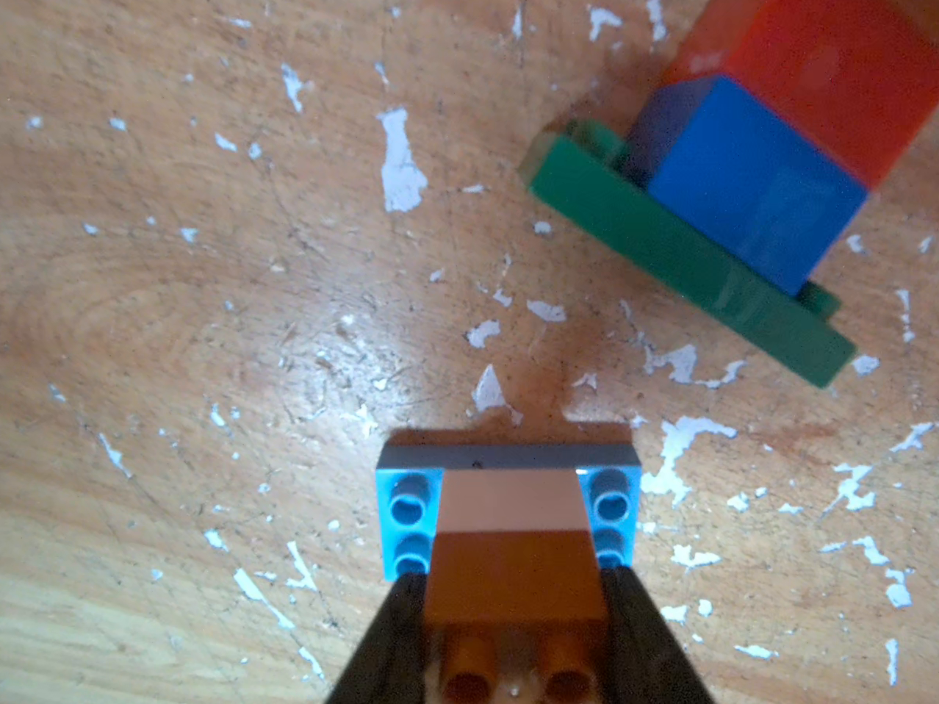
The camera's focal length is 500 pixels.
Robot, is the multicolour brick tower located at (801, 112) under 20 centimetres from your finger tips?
yes
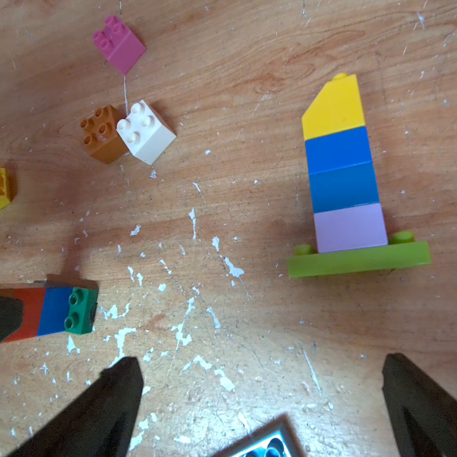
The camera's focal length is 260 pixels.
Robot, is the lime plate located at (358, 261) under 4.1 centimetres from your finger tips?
no
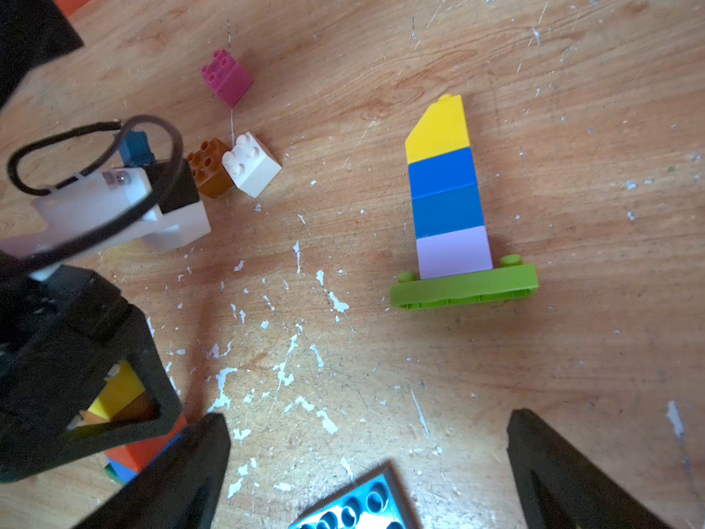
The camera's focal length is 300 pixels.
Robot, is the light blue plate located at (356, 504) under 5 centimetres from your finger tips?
no
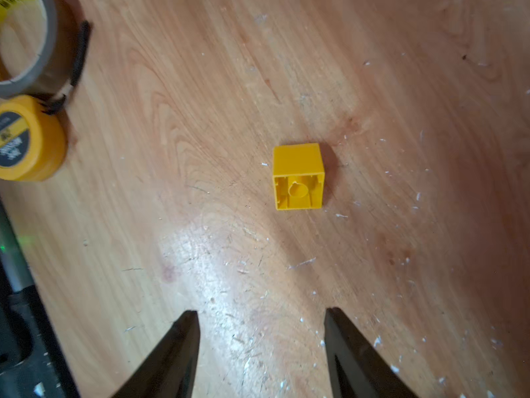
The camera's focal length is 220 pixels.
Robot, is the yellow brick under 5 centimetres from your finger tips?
no
